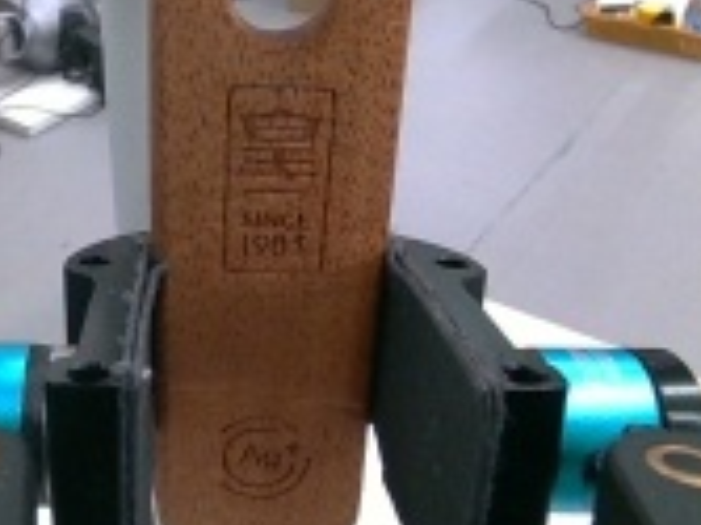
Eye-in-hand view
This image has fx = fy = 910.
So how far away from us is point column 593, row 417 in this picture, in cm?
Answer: approximately 8.4 centimeters
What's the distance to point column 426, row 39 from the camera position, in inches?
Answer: approximately 114.4 inches
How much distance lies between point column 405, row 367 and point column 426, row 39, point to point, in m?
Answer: approximately 2.905 meters
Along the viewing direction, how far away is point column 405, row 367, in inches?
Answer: approximately 3.7 inches
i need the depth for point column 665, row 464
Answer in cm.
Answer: approximately 7.5 centimeters
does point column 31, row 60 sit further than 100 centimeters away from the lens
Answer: yes
